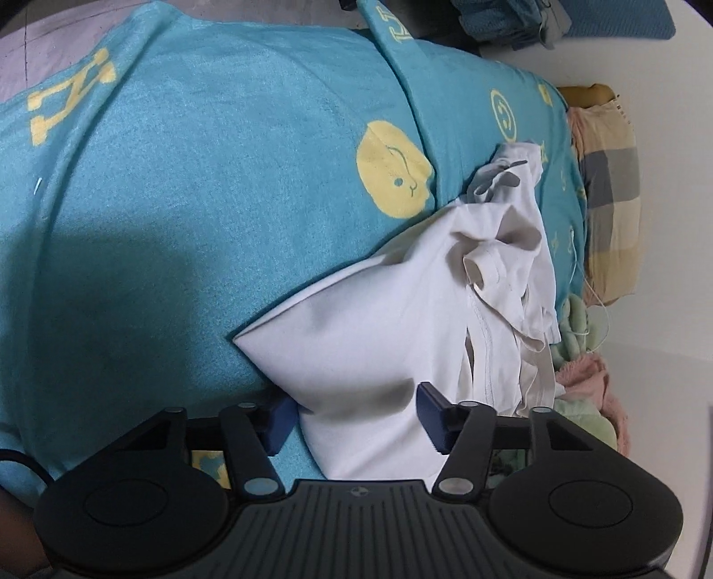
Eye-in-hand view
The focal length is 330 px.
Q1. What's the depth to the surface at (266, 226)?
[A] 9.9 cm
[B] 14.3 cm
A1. B

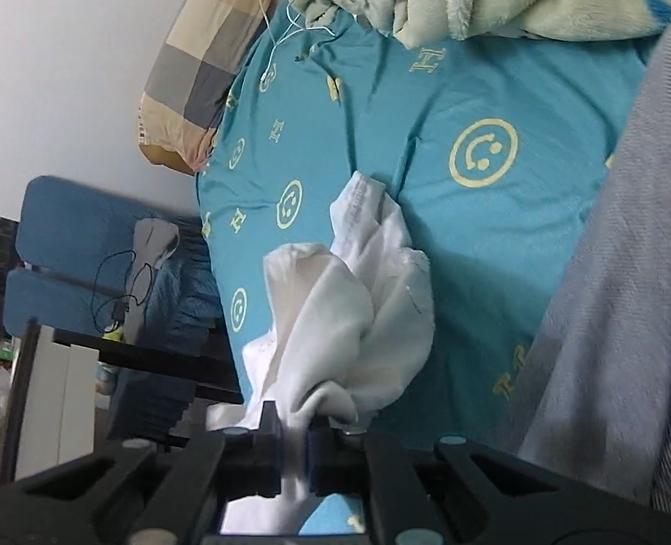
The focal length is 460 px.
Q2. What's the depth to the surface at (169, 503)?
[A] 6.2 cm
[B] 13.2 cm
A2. A

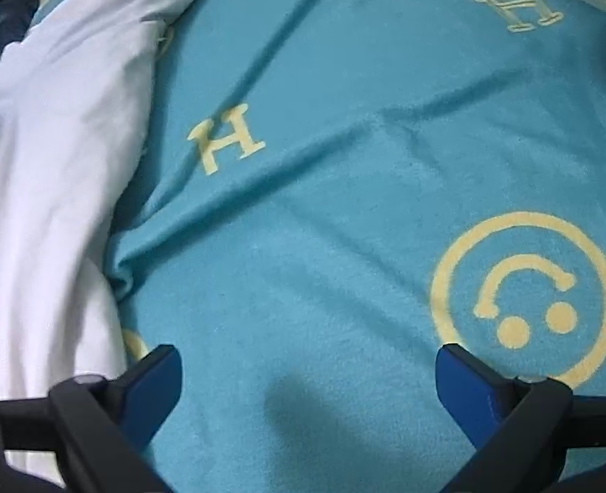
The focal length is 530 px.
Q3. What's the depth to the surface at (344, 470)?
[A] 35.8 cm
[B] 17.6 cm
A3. B

